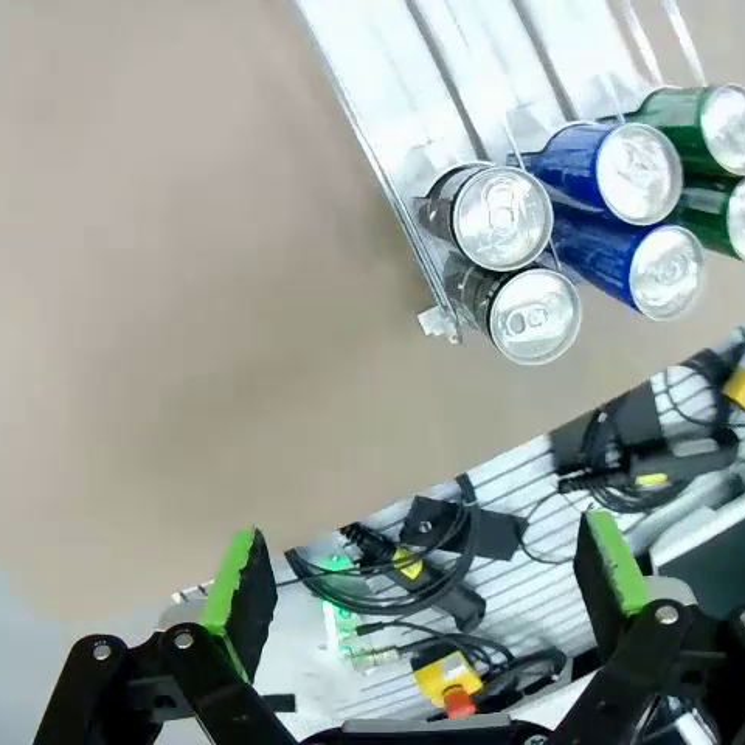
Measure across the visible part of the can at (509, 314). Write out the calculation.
Physical size ≈ 4.4 cm
Endpoints: (504, 353), (516, 272)
Size in pixels = √((516 - 504)² + (353 - 272)²) = 82 px
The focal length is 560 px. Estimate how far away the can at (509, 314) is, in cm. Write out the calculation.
Distance from the camera = focal length · physical size / size in pixels = 560 · 4.4 / 82 = 30.0 cm
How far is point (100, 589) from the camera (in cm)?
47.1
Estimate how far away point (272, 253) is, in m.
0.382
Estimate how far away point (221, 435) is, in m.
0.427
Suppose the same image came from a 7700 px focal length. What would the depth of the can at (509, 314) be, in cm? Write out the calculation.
Distance from the camera = focal length · physical size / size in pixels = 7700 · 4.4 / 82 = 413.2 cm
